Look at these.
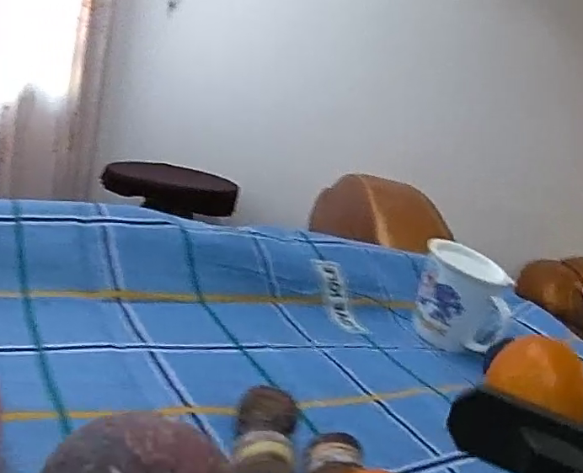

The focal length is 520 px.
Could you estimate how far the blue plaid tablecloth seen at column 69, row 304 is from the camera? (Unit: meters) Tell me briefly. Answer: It's roughly 0.38m from the lens.
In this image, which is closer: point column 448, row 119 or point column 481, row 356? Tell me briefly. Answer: Point column 481, row 356 sits closer.
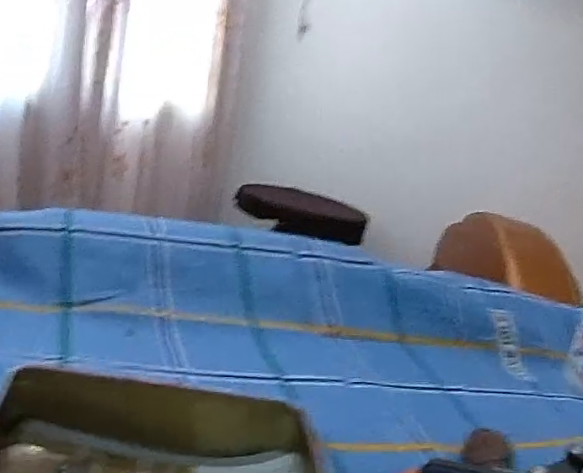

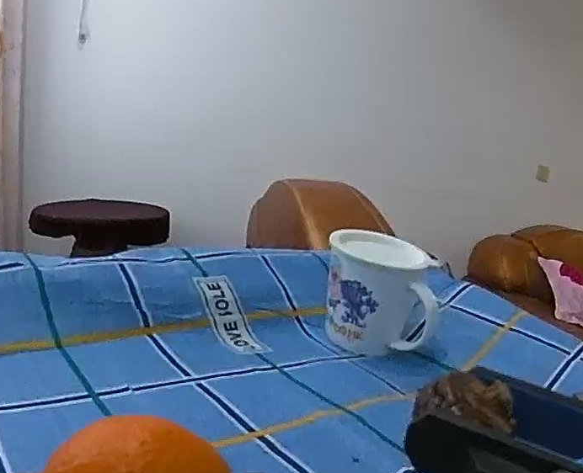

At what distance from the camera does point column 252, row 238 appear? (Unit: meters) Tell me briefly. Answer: It's roughly 2.13m from the lens.
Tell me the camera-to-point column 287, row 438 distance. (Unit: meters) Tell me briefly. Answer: Its depth is about 0.30m.
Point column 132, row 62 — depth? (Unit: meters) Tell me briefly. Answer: Point column 132, row 62 sits about 2.39m away.
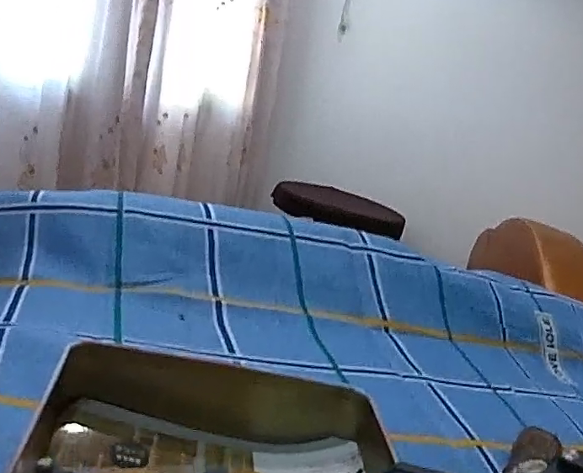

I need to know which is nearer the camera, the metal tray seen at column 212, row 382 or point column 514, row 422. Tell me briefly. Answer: It's the metal tray seen at column 212, row 382.
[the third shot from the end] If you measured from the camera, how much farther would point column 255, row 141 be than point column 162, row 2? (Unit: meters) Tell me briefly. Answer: 0.92m, approximately.
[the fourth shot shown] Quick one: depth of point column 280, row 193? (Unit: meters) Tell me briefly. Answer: That's 2.22m.
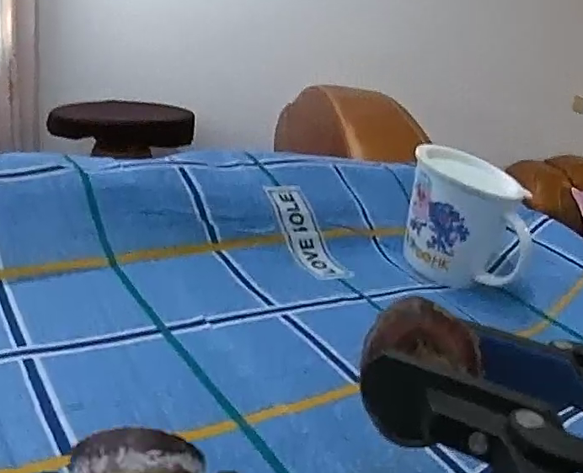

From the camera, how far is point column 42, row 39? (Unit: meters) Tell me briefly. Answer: Estimated at 2.18m.
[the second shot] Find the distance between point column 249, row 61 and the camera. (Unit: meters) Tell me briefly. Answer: 2.64m or so.
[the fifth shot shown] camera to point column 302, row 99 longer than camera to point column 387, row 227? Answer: yes
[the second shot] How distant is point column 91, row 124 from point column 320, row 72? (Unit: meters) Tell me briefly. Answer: About 1.46m.
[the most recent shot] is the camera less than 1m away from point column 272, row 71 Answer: no
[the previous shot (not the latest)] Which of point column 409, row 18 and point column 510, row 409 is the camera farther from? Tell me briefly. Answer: Point column 409, row 18, I'd say.
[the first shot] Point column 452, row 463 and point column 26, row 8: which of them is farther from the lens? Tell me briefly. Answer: That would be point column 26, row 8.
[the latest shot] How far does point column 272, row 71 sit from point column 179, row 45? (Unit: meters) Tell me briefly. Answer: Estimated: 0.45m.
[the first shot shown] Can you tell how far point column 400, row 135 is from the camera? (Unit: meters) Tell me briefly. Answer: Maybe 2.61m.
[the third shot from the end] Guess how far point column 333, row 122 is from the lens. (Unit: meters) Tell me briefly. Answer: 2.57m from the camera.
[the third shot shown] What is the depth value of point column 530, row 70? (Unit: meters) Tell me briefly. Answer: Close to 2.67m.
